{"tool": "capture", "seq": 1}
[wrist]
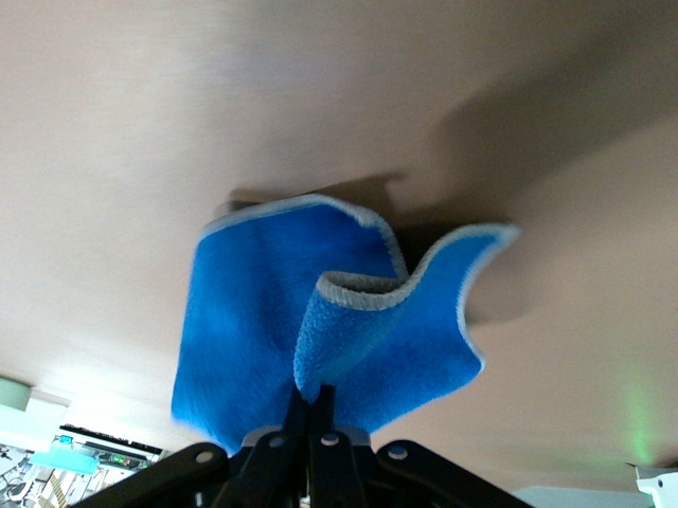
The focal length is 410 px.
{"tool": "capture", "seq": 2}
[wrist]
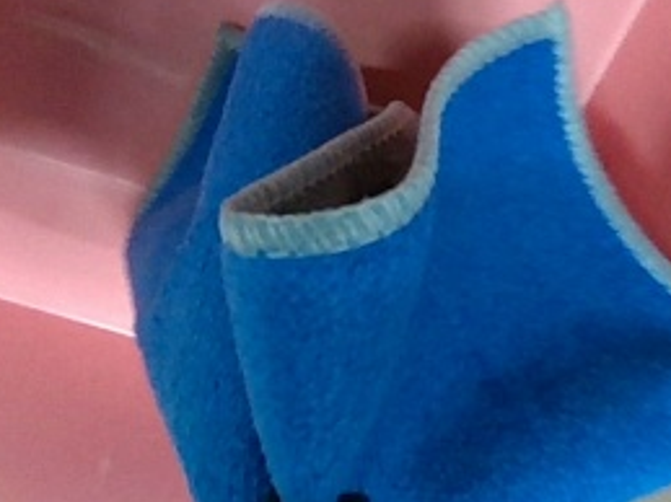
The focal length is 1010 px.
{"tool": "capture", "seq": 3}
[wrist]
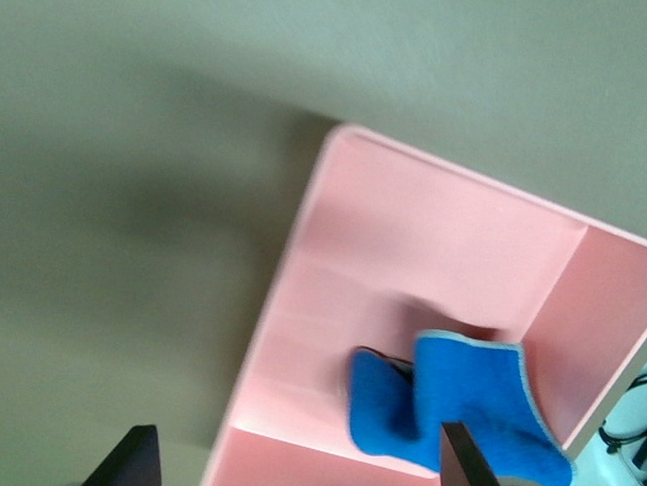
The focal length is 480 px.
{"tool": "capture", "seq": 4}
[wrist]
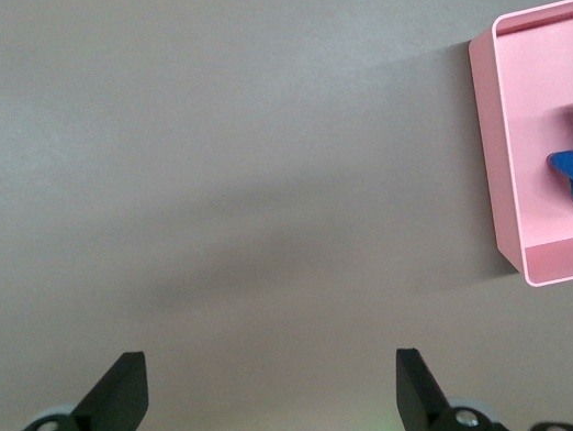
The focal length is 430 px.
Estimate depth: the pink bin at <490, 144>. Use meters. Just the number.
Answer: 0.537
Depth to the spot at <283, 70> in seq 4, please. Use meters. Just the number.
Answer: 0.562
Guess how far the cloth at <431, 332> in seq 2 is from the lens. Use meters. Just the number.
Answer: 0.180
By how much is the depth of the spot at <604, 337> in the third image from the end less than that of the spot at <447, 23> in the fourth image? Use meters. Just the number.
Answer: 0.343
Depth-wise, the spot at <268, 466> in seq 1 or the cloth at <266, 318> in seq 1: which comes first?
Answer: spot at <268, 466> in seq 1
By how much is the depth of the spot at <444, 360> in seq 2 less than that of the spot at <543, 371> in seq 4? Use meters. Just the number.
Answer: 0.461
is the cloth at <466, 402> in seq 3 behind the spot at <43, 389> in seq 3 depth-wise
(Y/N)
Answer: N
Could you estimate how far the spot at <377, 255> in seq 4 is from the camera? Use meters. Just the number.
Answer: 0.615
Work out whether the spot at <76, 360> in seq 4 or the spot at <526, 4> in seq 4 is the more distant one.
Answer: spot at <76, 360> in seq 4
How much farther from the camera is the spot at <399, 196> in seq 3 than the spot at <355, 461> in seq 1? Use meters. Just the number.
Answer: 0.258
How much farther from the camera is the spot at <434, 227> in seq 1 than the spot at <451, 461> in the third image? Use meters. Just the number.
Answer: 0.060
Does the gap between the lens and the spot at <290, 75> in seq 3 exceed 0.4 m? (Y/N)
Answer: N
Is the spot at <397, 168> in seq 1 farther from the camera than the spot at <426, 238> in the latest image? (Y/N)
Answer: N
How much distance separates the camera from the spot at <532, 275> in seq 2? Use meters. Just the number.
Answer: 0.192
